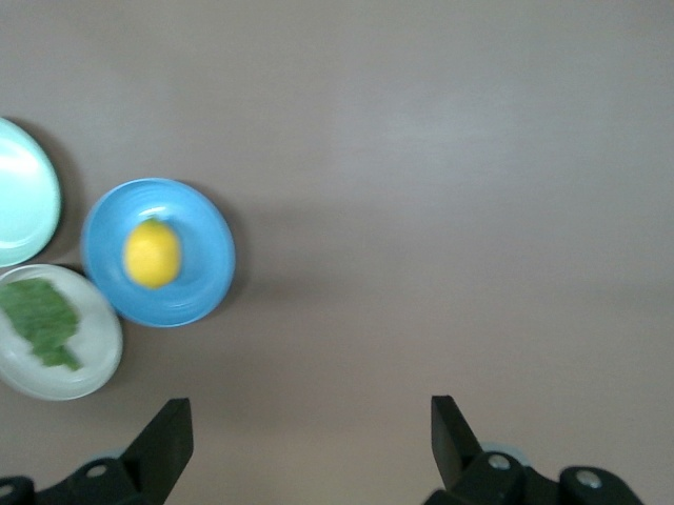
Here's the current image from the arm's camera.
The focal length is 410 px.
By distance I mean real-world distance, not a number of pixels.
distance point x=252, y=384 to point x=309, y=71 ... 17.0 in
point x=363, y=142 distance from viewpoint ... 20.2 in
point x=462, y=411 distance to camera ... 22.6 in
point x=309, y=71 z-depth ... 19.7 in
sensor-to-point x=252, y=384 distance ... 23.1 in
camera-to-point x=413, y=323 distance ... 21.8 in
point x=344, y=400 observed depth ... 22.9 in
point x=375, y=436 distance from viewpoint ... 23.3 in
